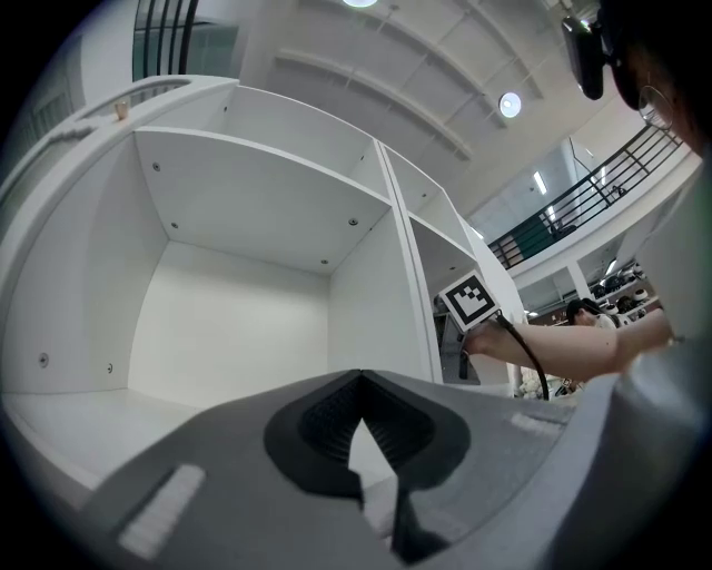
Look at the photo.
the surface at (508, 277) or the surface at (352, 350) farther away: surface at (508, 277)
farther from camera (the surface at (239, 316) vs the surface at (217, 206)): surface at (239, 316)
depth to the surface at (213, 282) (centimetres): 26.8
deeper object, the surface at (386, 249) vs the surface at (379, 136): surface at (379, 136)
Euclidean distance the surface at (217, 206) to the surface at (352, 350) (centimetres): 30.7
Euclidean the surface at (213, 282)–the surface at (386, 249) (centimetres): 32.7
